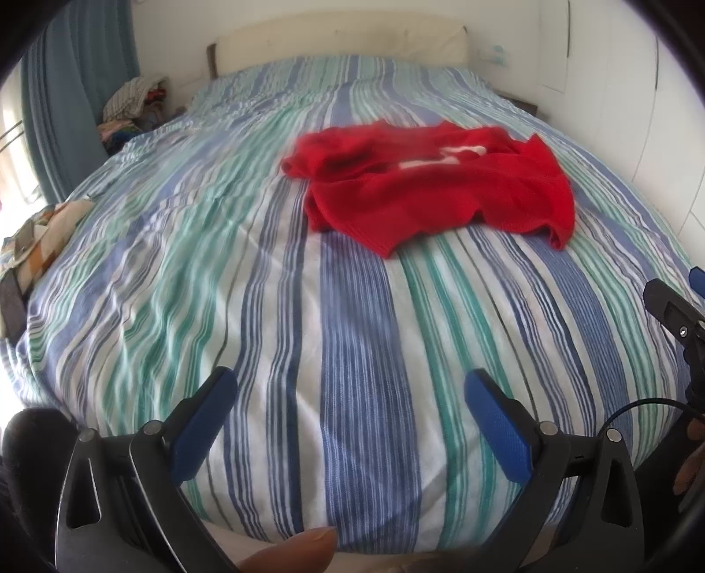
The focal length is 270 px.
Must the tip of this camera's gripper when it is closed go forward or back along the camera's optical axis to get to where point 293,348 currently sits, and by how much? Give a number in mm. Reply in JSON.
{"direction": "forward", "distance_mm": 42}

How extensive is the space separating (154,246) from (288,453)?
0.907 ft

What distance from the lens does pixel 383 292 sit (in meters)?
0.201

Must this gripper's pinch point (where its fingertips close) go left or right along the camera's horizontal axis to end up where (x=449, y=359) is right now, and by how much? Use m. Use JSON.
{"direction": "right", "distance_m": 0.064}

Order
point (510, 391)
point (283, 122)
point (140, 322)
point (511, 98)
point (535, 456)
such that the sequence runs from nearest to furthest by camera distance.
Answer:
point (535, 456) → point (510, 391) → point (140, 322) → point (283, 122) → point (511, 98)

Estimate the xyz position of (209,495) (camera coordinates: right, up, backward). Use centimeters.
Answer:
(-8.0, -11.6, -10.9)

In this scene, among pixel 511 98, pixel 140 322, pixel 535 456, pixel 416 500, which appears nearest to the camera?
pixel 535 456

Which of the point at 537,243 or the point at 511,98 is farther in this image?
the point at 511,98

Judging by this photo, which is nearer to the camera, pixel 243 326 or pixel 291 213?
pixel 243 326

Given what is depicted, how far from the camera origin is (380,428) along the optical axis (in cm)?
13.7

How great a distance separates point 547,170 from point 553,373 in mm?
338

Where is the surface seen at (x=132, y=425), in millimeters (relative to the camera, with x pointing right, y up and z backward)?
(-153, -94, -130)

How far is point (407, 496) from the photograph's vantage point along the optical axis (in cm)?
11.1

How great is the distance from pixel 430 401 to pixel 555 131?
893 millimetres

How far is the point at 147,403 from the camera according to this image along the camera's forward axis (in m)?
0.141

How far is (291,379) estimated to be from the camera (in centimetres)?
15.8

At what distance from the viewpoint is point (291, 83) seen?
1.082m

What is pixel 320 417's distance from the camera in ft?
0.467

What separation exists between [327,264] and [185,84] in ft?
7.538

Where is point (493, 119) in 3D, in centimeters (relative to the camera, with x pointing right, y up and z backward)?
(39.2, 46.8, -55.2)

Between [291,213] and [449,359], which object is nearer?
[449,359]

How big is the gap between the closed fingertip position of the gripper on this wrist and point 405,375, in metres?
0.046

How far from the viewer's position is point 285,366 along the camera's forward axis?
0.539 ft

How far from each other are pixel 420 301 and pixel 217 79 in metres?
1.976

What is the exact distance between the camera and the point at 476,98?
31.53 inches

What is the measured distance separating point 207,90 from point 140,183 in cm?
136.4

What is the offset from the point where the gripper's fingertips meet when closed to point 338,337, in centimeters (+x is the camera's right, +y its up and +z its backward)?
(-0.6, 0.5, -4.6)
